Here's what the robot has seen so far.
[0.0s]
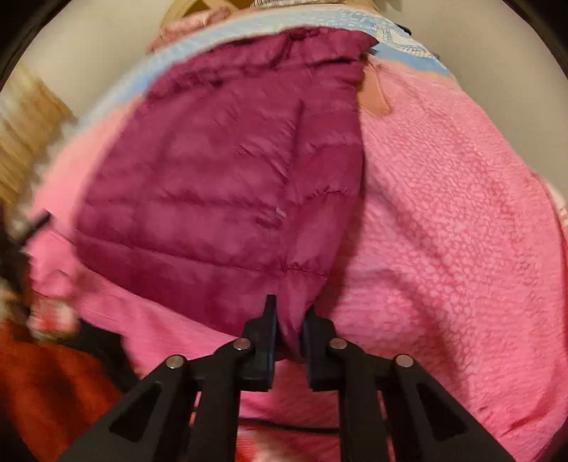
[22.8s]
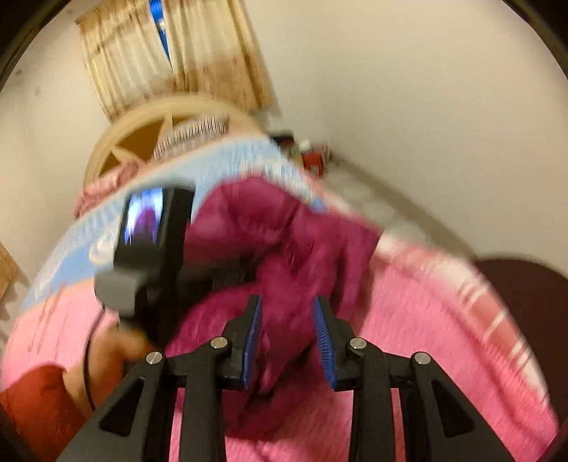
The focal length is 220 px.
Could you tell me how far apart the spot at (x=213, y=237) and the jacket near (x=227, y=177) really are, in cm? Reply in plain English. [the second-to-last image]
That's roughly 5.4 cm.

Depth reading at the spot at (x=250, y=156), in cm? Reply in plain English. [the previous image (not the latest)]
The camera is 17.7 cm from the spot at (x=250, y=156).

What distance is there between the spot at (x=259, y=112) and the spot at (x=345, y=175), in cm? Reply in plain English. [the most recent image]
It comes to 95.8 cm.

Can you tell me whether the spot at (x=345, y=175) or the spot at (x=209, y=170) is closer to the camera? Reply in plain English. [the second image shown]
The spot at (x=209, y=170), by the look of it.

